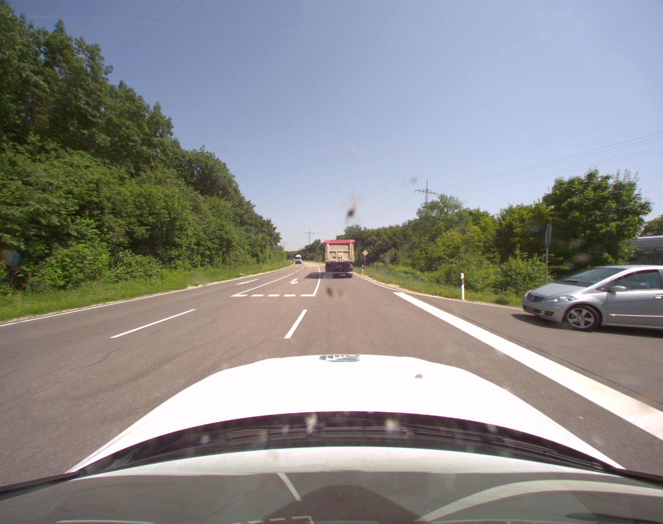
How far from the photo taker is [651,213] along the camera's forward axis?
15108mm

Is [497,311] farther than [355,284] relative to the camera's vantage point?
No

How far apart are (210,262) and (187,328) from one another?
78.8 ft

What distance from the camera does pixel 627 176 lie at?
1564 cm

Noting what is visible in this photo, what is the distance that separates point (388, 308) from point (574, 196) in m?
18.8

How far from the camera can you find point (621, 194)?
50.4ft

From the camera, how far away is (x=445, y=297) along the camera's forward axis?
11.3m

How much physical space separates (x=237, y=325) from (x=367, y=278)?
1733 cm

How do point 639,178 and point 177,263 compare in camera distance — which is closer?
point 639,178

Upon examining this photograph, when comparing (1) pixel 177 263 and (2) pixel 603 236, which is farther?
(1) pixel 177 263

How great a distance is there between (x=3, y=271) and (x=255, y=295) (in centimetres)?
1023

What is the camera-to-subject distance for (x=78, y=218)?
44.3ft

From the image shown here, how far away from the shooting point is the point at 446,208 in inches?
1312

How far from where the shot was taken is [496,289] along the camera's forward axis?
14.2 meters

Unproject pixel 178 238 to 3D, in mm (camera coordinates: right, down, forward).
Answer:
(-13771, -1861, 21635)

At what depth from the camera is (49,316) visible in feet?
24.5

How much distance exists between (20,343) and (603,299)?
40.6 ft

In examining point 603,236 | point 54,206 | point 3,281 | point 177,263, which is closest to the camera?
point 3,281

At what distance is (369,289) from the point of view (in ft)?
44.6

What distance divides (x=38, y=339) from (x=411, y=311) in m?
8.86

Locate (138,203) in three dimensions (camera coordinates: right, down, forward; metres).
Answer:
(-15.06, -4.27, 18.87)

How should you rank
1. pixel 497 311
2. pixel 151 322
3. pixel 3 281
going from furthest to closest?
1. pixel 3 281
2. pixel 497 311
3. pixel 151 322

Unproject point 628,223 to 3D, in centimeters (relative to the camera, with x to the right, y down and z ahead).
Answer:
(1699, -211, 1444)
